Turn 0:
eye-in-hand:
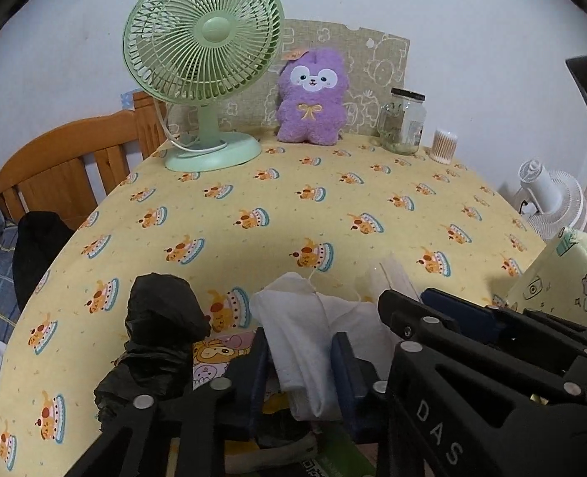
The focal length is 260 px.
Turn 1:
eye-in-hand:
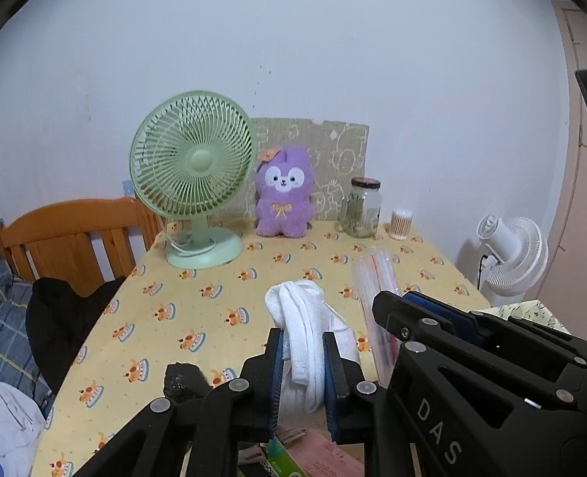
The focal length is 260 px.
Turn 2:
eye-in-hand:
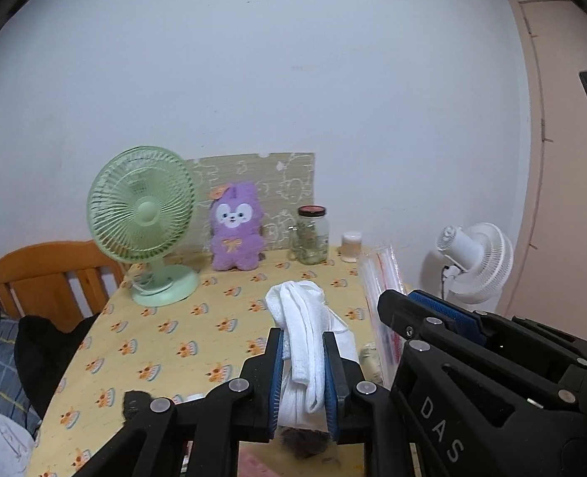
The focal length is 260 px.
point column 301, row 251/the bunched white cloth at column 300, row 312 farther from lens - Point column 301, row 251
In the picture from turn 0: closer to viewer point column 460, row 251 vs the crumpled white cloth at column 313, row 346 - The crumpled white cloth at column 313, row 346
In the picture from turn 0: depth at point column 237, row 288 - 19.0 centimetres
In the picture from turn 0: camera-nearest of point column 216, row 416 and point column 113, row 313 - Point column 216, row 416
